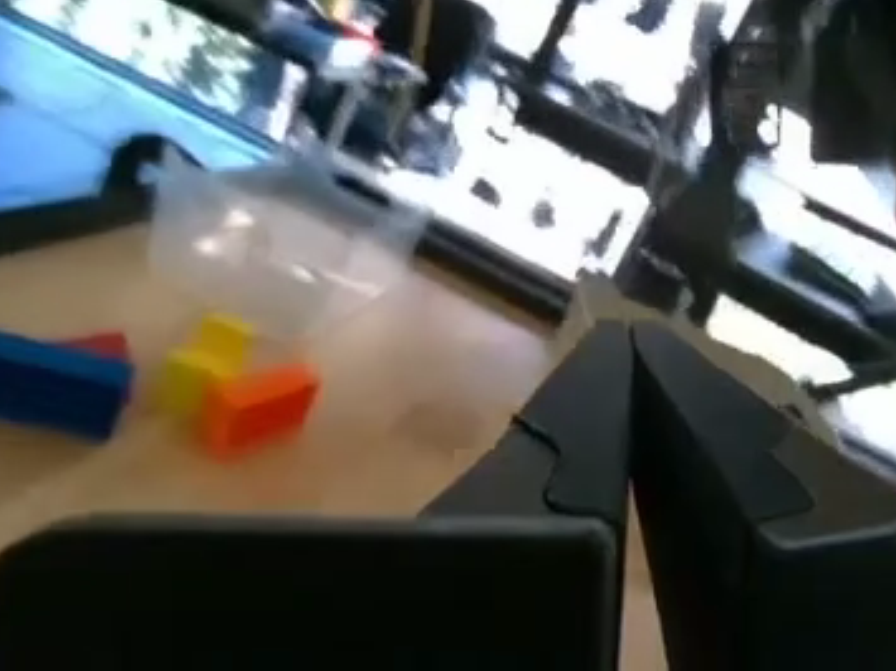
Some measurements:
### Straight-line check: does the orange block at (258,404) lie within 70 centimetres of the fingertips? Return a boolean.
true

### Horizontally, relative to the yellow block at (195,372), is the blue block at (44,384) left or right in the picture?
left

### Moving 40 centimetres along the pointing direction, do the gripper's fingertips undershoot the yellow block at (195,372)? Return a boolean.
false

